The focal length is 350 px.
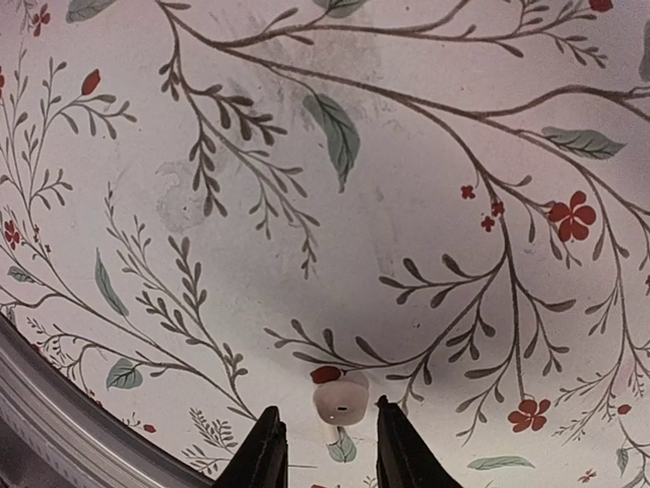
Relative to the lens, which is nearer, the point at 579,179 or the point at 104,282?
the point at 579,179

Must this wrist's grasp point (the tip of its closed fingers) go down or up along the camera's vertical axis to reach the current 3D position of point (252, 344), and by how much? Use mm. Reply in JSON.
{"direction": "up", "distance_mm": 18}

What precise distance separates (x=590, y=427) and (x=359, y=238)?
125mm

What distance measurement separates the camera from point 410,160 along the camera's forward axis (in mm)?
87

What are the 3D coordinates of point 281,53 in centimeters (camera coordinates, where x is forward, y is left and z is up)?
(8.4, 1.2, 5.1)

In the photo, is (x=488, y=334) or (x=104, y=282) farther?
(x=104, y=282)

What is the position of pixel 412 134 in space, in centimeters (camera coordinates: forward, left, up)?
(8.5, -2.2, 2.8)

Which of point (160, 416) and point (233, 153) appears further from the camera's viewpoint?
point (160, 416)

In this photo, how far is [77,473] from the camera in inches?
7.26

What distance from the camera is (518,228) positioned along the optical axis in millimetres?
86

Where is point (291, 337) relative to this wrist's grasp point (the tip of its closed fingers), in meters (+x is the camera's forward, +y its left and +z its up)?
(0.014, 0.012, 0.022)

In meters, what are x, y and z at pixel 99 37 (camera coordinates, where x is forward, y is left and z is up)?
(0.091, 0.081, 0.074)

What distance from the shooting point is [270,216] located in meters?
0.098

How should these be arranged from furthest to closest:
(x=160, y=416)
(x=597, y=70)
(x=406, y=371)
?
(x=160, y=416) > (x=406, y=371) > (x=597, y=70)

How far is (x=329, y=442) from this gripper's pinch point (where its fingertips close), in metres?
0.035

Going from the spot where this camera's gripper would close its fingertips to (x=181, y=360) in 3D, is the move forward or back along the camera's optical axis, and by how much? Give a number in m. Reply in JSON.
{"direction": "forward", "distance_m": 0.027}

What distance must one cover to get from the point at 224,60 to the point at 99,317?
0.375 ft

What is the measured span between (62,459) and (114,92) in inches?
11.02

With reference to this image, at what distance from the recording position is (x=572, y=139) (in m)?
0.076

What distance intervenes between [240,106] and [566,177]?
3.68 inches

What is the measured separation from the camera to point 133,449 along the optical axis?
159 millimetres

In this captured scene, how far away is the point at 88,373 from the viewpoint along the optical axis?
0.452 ft

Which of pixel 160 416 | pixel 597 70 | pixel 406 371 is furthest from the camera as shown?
pixel 160 416

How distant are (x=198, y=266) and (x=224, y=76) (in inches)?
2.33

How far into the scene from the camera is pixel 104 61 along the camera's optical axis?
93 mm

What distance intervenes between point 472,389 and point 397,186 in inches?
2.83

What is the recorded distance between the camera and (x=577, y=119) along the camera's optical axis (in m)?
0.074
